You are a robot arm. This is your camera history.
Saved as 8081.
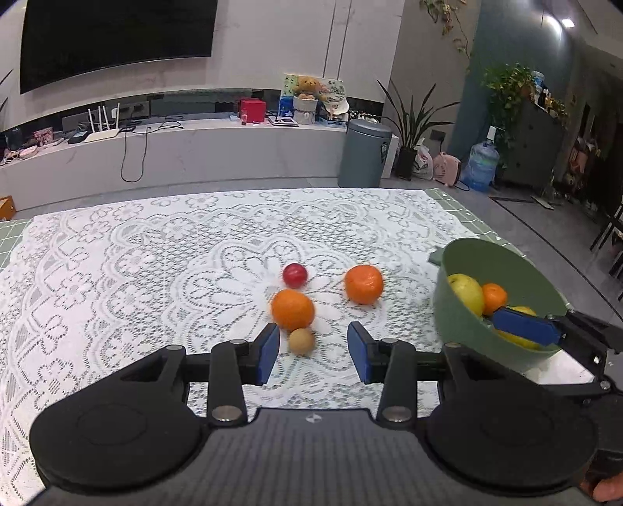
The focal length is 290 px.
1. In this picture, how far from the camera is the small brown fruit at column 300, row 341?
roughly 265 millimeters
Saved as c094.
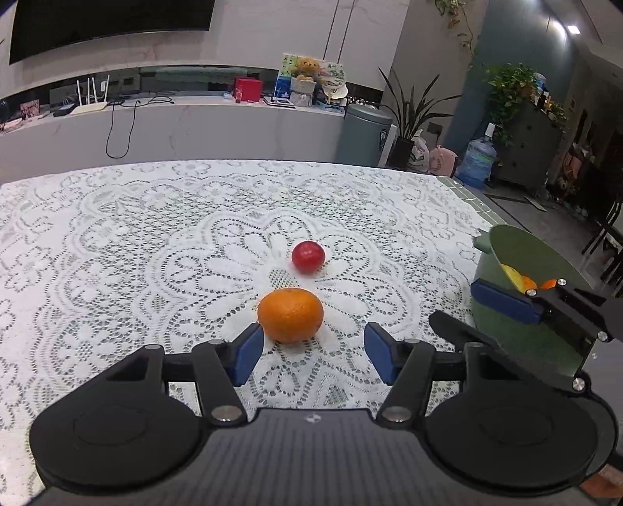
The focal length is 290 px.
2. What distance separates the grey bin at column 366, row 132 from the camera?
roughly 1379 millimeters
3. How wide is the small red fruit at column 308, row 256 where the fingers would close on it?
roughly 31 millimeters
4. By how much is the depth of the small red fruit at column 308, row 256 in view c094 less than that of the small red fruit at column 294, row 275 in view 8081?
78 millimeters
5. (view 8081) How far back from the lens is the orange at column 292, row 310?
roughly 276 millimeters
